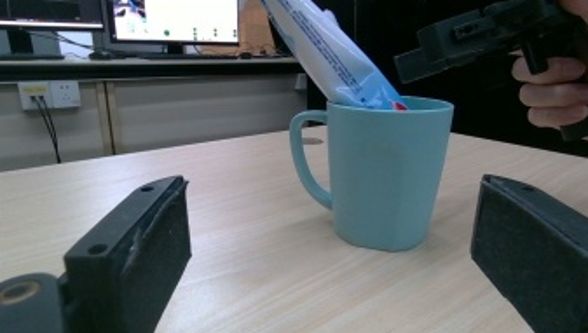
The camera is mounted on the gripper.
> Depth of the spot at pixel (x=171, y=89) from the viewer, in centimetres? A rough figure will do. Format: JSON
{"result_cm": 148}
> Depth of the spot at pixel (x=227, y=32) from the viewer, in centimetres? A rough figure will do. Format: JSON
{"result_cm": 180}
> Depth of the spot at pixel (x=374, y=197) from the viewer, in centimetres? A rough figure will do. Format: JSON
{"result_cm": 26}
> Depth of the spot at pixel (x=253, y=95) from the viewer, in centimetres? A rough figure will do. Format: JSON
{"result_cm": 173}
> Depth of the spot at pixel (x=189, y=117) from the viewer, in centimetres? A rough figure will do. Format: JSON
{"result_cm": 156}
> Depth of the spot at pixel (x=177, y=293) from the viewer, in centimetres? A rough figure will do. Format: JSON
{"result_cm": 22}
